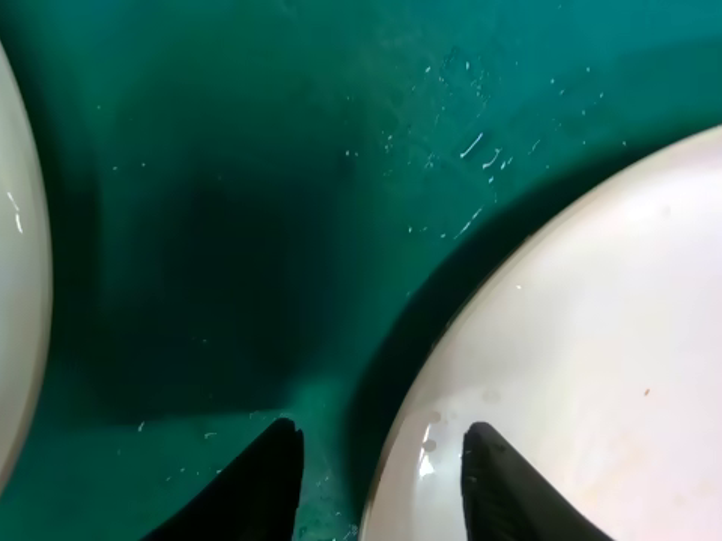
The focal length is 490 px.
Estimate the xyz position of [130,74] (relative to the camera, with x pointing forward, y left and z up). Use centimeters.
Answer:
(9.2, 4.3, 3.7)

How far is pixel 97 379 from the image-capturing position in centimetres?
10.4

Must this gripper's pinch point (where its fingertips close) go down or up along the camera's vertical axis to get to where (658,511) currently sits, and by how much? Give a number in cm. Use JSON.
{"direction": "down", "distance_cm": 3.1}

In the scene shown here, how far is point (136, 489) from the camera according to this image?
11.0cm

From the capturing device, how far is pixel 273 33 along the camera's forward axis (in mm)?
94

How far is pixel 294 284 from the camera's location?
10.4 centimetres

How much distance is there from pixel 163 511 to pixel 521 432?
85 mm

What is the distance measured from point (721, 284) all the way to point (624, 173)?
0.041 meters

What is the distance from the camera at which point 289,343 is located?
0.348 ft

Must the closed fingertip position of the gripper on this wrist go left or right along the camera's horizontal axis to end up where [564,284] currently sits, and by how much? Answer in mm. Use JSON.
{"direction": "right", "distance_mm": 43}

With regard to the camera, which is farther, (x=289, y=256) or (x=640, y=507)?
(x=640, y=507)

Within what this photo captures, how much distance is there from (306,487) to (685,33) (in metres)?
0.131

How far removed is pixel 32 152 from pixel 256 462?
6.9cm

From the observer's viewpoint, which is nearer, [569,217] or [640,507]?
[569,217]

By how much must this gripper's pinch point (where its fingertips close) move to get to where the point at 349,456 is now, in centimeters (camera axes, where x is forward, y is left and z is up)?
(1.7, 0.6, -0.9)

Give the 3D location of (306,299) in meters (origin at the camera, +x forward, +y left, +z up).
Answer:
(0.105, 0.012, -0.006)

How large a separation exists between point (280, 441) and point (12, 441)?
59mm

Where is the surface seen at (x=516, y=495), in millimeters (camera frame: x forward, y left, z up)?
(64, -21, -30)

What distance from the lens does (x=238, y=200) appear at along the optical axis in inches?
3.90

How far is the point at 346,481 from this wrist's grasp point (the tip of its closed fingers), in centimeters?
2.5

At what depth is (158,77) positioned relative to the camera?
9.3 cm

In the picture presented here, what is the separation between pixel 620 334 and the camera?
0.115 m

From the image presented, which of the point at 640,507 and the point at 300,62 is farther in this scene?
the point at 640,507

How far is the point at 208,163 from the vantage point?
0.318ft

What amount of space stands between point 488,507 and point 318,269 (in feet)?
0.181
